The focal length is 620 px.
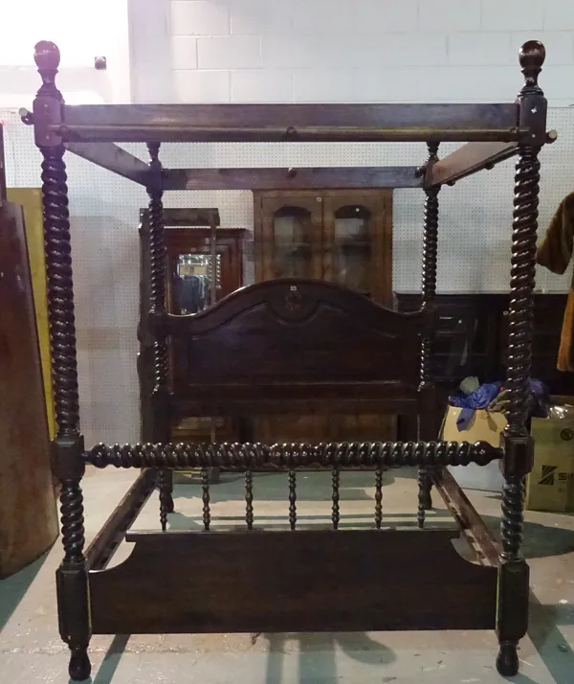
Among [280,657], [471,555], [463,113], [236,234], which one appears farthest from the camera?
[236,234]

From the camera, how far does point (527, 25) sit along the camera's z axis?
11.5ft

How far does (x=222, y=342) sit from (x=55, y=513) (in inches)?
40.8

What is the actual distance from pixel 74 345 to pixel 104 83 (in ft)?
7.61

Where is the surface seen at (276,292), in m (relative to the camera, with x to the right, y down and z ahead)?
(-0.04, -0.22, 2.75)

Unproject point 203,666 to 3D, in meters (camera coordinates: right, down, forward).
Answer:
(-0.25, 0.98, 1.86)

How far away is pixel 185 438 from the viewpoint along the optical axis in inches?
138

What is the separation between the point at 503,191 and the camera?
3.60 meters

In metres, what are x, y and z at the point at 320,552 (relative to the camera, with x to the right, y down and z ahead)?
(0.10, 0.61, 1.79)

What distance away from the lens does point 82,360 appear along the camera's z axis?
374 centimetres

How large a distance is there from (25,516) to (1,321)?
0.77 metres

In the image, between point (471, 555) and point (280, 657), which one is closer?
point (280, 657)

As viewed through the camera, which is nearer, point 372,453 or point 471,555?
point 372,453

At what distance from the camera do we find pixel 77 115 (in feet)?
5.10

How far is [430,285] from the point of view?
9.22 ft

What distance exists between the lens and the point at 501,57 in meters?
3.50

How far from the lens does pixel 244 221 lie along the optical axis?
363cm

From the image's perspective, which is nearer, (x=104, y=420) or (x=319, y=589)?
(x=319, y=589)

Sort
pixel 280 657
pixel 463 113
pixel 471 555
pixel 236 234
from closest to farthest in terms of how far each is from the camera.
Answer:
pixel 463 113 → pixel 280 657 → pixel 471 555 → pixel 236 234

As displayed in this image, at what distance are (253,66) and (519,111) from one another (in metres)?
2.33

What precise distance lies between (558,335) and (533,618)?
5.94 feet

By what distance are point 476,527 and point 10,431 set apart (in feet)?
5.83

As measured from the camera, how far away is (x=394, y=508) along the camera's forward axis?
2969 mm
